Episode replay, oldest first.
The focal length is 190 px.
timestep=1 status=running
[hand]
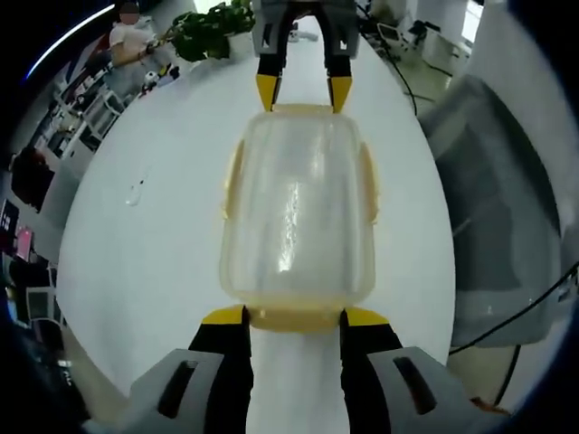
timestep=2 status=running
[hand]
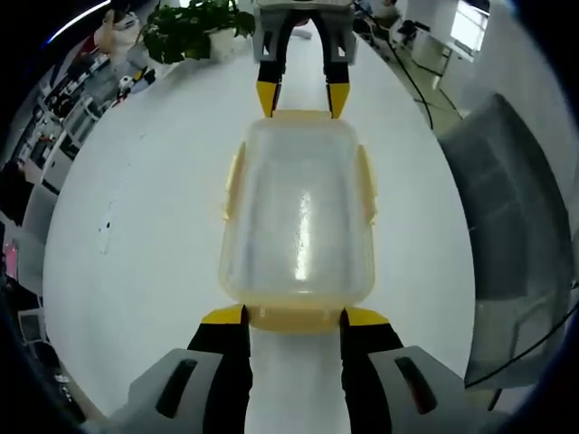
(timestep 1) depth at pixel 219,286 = 231 mm
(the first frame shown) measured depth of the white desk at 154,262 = 251 mm
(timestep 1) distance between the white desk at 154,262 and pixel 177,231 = 70 mm
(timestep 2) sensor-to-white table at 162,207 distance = 227 mm
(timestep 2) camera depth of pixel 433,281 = 179 mm
